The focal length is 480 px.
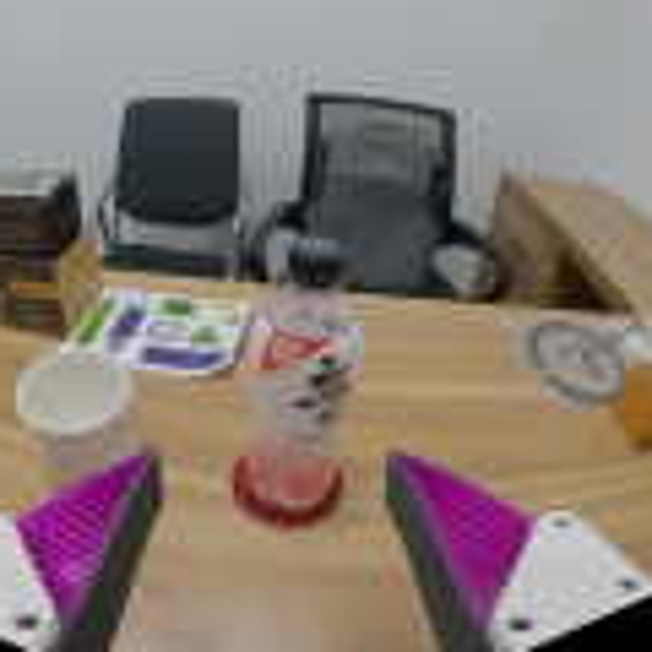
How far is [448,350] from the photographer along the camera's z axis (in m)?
0.546

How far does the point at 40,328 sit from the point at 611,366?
704 mm

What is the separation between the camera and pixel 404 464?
0.481ft

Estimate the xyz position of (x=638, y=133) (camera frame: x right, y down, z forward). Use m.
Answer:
(1.019, -0.572, 1.170)

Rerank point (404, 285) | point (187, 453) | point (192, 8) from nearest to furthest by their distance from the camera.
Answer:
point (187, 453)
point (404, 285)
point (192, 8)

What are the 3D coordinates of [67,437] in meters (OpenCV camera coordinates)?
(-0.165, 0.076, 0.271)

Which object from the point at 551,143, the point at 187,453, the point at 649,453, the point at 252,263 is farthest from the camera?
the point at 551,143

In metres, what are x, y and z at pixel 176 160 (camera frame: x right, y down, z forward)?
(-0.440, -0.490, 1.303)

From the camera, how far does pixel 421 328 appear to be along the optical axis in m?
0.577

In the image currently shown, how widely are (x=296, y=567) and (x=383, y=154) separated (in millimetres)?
1004

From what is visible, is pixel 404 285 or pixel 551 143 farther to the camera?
pixel 551 143

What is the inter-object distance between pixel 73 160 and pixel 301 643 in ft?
5.861

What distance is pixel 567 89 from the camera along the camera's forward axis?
1.455 meters

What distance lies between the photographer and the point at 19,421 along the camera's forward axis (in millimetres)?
368

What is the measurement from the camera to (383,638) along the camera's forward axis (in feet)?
0.885

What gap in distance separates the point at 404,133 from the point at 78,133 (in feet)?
3.925

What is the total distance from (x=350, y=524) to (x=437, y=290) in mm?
1025

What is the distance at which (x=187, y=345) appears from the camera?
1.610 ft

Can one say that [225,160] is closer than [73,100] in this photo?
Yes

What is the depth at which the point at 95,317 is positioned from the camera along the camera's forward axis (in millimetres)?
513

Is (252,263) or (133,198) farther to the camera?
(133,198)

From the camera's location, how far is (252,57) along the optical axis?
1.385 metres

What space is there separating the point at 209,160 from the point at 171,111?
195 millimetres
